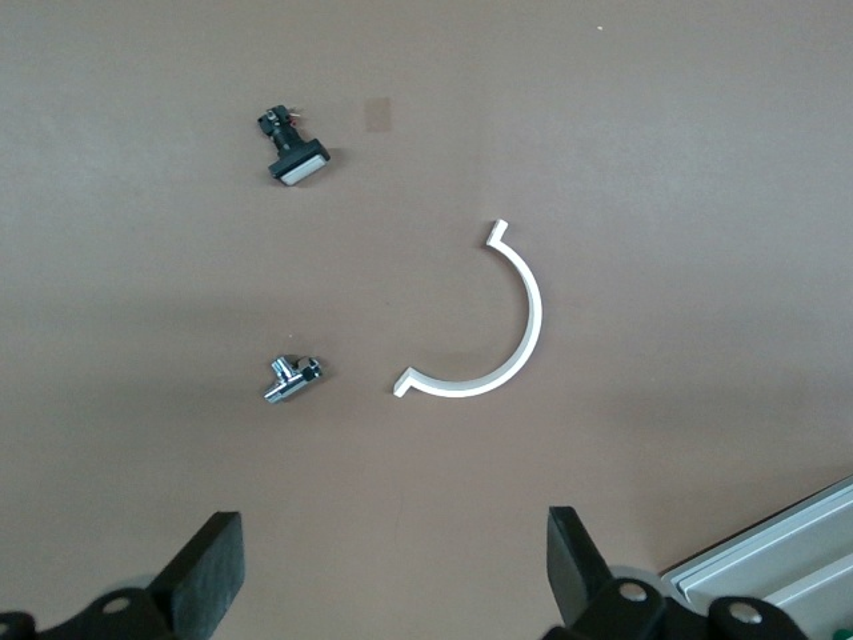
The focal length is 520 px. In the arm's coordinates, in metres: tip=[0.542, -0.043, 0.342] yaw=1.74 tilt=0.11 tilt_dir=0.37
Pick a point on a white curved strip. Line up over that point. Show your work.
White curved strip: pixel (413, 379)
Where the gripper would land: (411, 320)
Error right in the picture ≈ 0.000 m
Error up in the picture ≈ -0.054 m
Picture right, in the arm's axes = (cos(yaw), sin(yaw)) = (cos(1.74), sin(1.74)) = (-0.168, 0.986)
Picture up, in the arm's axes = (-sin(yaw), cos(yaw)) = (-0.986, -0.168)
Move = error right * picture right + error up * picture up = 0.000 * (-0.168, 0.986) + (-0.054) * (-0.986, -0.168) = (0.053, 0.009) m
Target = tip + move = (0.542, -0.043) + (0.053, 0.009) = (0.595, -0.034) m
Distance to move = sqrt(0.053^2 + 0.009^2) = 0.054 m
Lined up to begin with (within 0.02 m)? 0.054 >= 0.02, so no
